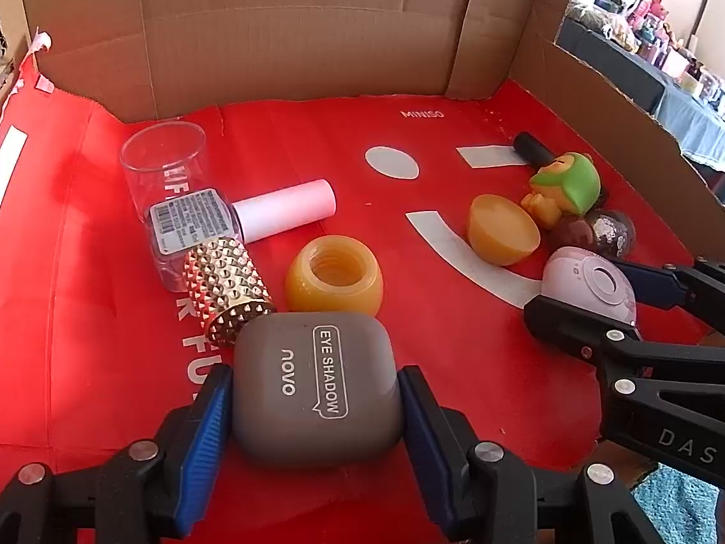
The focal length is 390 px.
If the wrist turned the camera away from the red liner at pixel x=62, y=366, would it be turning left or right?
Right.
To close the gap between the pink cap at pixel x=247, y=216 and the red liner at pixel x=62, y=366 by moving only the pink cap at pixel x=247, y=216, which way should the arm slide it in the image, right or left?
Left.
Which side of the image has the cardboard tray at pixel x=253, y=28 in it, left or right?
Left.
